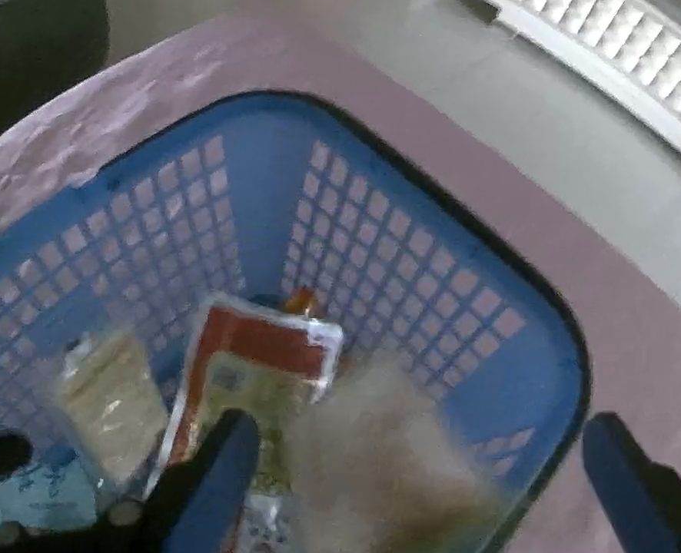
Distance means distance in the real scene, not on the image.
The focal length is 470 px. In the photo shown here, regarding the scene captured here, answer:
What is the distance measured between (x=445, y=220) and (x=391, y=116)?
0.754 feet

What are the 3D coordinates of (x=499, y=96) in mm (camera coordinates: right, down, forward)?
(414, -490, 1149)

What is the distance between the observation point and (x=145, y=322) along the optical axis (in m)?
0.213

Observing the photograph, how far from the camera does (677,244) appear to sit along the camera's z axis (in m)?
0.987

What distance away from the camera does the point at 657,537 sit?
0.059 metres

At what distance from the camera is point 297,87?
36.0 cm

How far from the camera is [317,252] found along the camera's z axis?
235mm

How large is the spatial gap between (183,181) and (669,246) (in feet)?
3.918

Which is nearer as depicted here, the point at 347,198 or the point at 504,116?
the point at 347,198

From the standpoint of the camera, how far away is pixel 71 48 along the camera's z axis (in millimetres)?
527

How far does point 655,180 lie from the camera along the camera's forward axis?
1.092m

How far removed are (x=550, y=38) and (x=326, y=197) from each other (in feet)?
4.510

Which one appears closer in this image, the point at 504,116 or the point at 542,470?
the point at 542,470

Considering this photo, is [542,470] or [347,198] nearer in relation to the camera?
[542,470]

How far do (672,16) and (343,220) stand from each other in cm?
132.3

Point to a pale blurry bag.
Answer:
(380, 474)

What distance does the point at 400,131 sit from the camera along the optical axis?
1.144 ft

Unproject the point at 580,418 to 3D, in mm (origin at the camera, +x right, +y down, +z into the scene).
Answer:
(69, 42, 120)
